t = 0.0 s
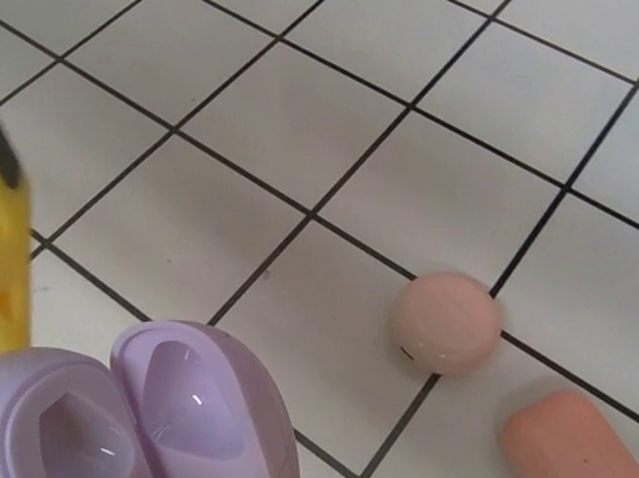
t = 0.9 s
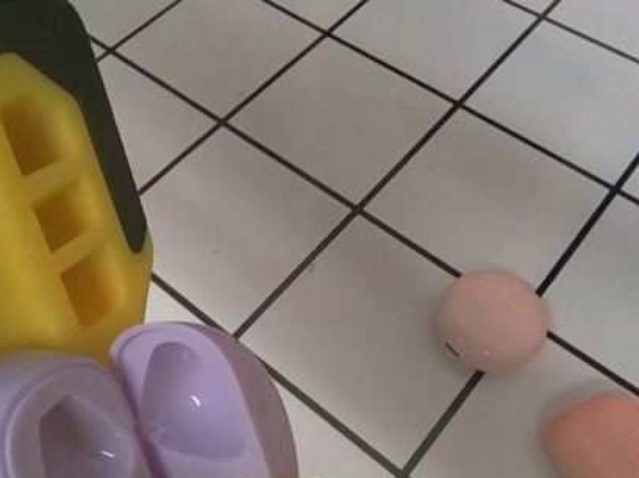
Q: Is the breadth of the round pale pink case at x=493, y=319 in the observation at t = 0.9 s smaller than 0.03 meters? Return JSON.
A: {"estimate": false}
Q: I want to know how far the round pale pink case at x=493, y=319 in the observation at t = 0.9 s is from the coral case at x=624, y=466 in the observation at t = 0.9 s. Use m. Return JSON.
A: {"estimate_m": 0.078}
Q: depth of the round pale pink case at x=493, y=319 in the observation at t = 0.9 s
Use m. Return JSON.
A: {"estimate_m": 0.278}
